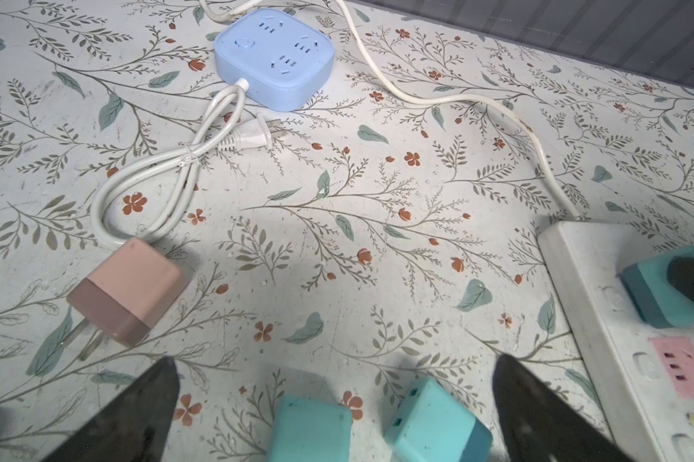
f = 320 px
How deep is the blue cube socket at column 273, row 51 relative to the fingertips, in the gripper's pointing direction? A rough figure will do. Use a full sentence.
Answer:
Counting only the direction the gripper points, the blue cube socket at column 273, row 51 is ahead of the jaw tips by 263 mm.
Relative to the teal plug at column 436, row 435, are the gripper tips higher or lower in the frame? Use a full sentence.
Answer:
In the frame, the gripper tips appear higher than the teal plug at column 436, row 435.
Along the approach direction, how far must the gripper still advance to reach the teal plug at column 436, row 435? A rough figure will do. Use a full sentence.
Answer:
Looking down the gripper's axis, the fingertips are behind the teal plug at column 436, row 435 by 37 mm.
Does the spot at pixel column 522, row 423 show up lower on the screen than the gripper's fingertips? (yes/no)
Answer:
Yes.
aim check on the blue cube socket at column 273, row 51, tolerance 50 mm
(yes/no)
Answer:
no
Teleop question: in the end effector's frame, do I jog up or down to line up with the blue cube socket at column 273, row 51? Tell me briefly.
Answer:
The gripper should go up.
